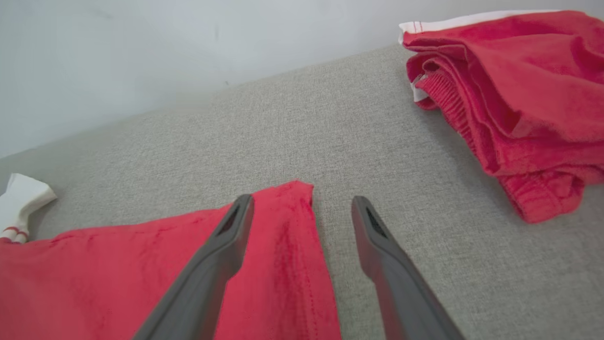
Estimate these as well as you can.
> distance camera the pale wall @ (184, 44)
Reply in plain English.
The pale wall @ (184, 44) sits about 16.8 inches away.
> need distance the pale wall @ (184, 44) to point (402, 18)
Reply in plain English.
About 14.5 inches apart.
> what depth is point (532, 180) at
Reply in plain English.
The depth is 4.7 inches.
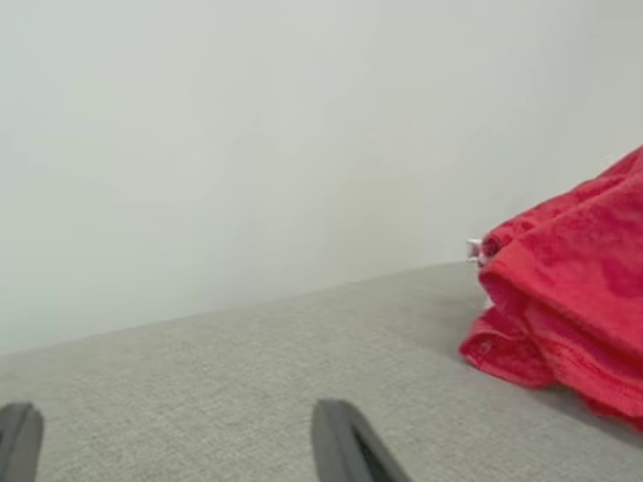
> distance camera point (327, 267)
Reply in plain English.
Point (327, 267) sits about 30.1 inches away.
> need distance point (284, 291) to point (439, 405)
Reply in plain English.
About 16.2 inches apart.
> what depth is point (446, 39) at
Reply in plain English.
The depth is 30.5 inches.
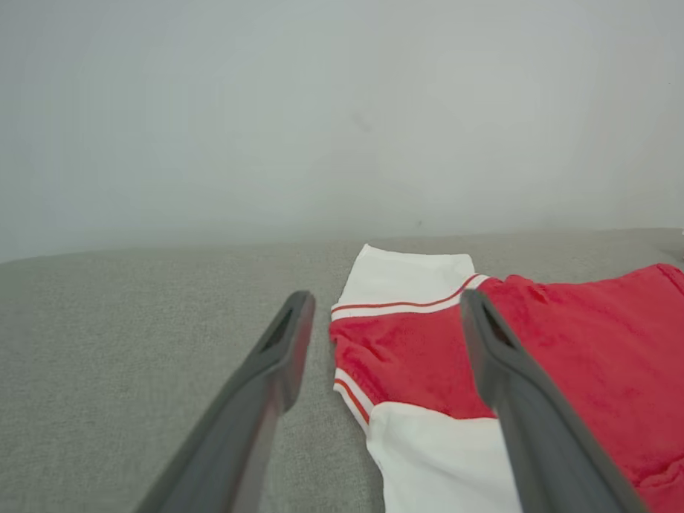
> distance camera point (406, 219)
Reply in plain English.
Point (406, 219) sits about 24.6 inches away.
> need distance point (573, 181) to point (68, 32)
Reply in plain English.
About 30.6 inches apart.
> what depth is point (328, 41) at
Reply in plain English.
The depth is 17.5 inches.
